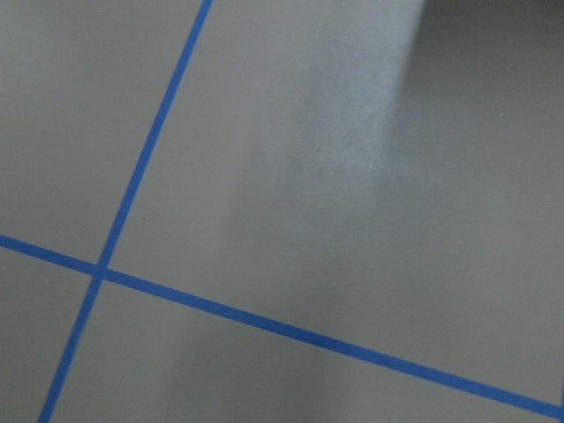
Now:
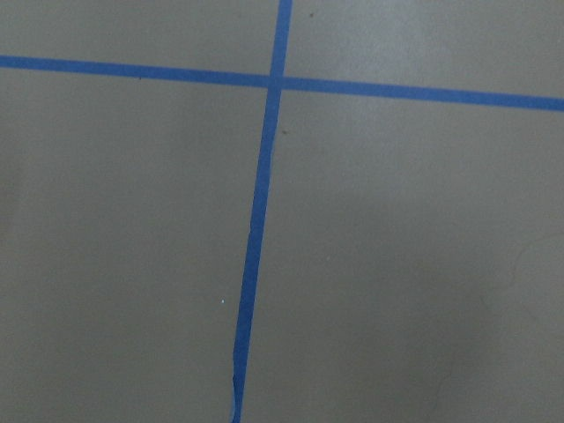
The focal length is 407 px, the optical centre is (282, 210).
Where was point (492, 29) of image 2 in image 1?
[282, 263]
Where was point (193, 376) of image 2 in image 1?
out of view
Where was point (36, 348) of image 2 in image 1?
out of view
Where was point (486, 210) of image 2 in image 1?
out of view
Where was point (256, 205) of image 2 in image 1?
[55, 376]
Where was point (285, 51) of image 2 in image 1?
[114, 247]
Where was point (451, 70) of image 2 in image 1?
[239, 292]
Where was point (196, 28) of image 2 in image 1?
[52, 211]
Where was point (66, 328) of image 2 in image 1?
out of view
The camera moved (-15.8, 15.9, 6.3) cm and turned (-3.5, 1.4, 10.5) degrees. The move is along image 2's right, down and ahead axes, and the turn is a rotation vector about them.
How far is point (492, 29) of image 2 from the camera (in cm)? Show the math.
Same point in image 1: (282, 263)
Lens distortion: small
Without the rotation = (282, 263) rotated by (3.5, -1.4, -10.5) degrees = (279, 238)
Shift in x = 279 - 492 = -213 px
Pixels from centre = 279 - 282 = -3 px
Depth = (focal length * move right - pixels from centre * move ahead) / shift = (407 * (-15.8) - (-3) * 6.3) / (-213) = (-6430.6 - (-18.9)) / (-213) = -6411.7 / (-213) = 30.1 cm
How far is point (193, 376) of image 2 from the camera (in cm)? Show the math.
Same point in image 1: out of view, so can't triangulate
Depth by eye ≈ 27.6 cm
